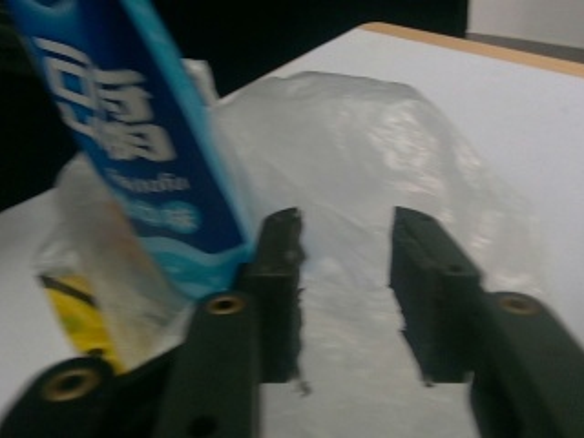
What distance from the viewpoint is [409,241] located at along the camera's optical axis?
0.285 feet

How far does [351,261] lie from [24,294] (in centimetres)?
23.9

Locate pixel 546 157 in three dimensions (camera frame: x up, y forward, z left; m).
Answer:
(0.044, 0.273, -0.182)

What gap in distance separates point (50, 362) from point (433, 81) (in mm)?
386

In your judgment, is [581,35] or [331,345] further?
[581,35]

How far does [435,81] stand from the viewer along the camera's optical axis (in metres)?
0.380

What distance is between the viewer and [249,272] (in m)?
0.077

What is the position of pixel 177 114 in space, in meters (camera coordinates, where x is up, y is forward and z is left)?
(0.033, 0.127, 0.036)

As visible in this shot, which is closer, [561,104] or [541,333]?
[541,333]

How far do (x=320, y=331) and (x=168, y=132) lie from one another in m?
0.125

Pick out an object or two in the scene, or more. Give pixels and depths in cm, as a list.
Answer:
- pouch (128, 117): 13.1 cm

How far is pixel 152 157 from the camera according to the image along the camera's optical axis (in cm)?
14.2

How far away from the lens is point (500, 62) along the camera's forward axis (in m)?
0.375

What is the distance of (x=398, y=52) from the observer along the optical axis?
1.449 ft

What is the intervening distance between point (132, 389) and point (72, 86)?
0.428 ft

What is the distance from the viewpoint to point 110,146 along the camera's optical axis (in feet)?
0.483

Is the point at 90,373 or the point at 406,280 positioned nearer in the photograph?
the point at 90,373

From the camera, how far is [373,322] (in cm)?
20.5
